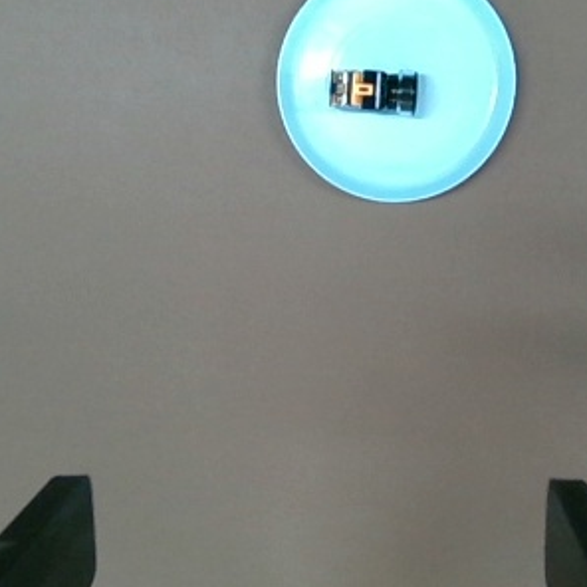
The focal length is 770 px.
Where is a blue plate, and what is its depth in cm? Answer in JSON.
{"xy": [387, 14], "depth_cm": 60.2}
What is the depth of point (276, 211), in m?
0.64
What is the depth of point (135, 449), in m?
0.67
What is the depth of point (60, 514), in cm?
13.4
